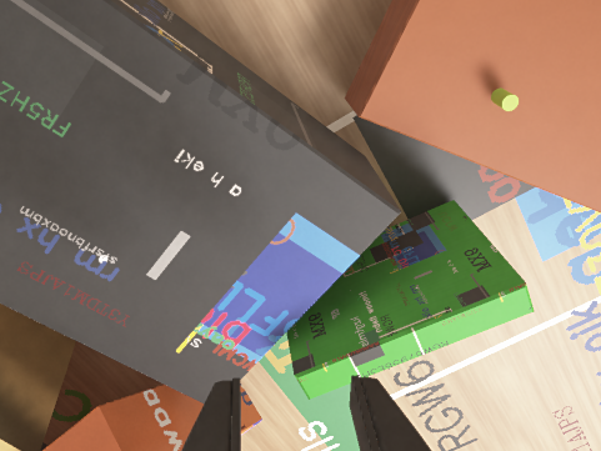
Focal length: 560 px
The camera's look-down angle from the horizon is 60 deg.
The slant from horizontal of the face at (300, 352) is 90 deg.
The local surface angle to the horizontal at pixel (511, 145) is 0 deg.
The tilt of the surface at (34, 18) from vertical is 90 deg.
